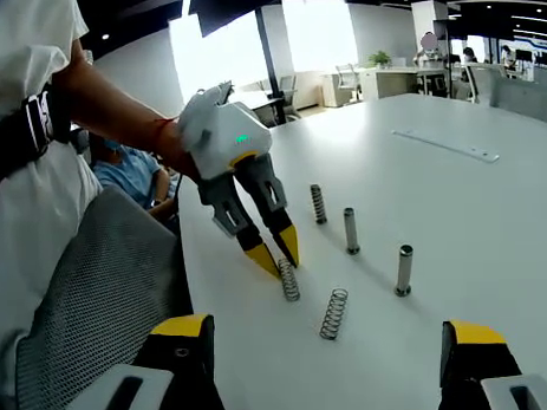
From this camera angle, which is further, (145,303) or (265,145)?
(145,303)

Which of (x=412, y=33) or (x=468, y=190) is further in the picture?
(x=412, y=33)

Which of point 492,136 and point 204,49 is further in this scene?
point 204,49

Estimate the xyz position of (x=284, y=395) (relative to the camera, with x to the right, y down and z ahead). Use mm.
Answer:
(1, 155, 162)

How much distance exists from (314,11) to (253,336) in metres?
5.527

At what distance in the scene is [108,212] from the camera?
0.303 m

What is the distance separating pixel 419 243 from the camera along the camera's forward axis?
0.847 feet

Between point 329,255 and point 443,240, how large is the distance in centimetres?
14.3

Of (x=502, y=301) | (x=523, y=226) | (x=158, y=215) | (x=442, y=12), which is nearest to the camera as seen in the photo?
(x=502, y=301)

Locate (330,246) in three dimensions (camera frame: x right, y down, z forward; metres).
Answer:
(0.070, 0.052, 0.303)

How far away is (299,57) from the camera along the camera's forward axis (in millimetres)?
4266

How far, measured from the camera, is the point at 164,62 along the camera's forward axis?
3.572 m

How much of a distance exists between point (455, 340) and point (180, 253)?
40.5 cm

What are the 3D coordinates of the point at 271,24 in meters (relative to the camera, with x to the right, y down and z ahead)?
(-0.214, -3.417, 3.878)

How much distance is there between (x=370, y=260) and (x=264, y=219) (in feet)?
0.427

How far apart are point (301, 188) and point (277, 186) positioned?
178 millimetres

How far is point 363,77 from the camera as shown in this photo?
11.967 feet

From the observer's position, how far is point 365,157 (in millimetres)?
499

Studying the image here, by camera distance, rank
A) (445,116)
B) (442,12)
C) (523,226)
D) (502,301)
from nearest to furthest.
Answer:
(502,301) → (523,226) → (445,116) → (442,12)

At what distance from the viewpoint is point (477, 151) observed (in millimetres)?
406

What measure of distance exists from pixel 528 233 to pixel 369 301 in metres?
0.241

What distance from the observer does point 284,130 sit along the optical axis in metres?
0.842

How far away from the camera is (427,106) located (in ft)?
2.615
